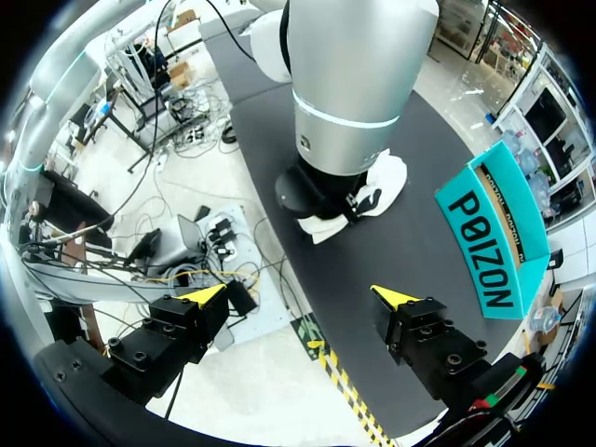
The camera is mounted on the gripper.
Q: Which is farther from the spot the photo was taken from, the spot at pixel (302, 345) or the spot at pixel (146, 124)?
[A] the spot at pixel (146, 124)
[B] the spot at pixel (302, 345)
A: A
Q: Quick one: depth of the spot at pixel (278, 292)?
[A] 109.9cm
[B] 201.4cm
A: A
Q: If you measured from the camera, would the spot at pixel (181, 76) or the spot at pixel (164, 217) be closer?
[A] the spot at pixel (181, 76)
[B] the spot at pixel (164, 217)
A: B
